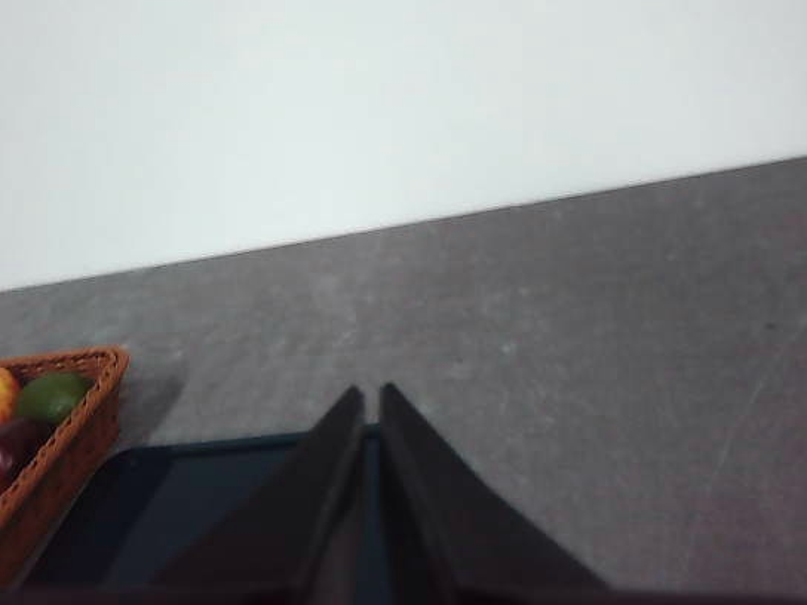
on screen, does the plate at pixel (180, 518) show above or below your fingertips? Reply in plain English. In the shot, the plate at pixel (180, 518) is below the fingertips.
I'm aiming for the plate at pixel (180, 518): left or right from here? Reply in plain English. In this image, the plate at pixel (180, 518) sits on the gripper's left.
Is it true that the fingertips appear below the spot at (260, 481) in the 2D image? No.
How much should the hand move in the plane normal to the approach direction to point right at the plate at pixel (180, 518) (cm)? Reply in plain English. To center the plate at pixel (180, 518) on the tool axis, the gripper moves 12.9 cm to the left and 26.9 cm down.
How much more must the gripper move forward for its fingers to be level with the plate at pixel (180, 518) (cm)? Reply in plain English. Along the tool axis, the plate at pixel (180, 518) sits beyond the tool tip by 25.9 cm.
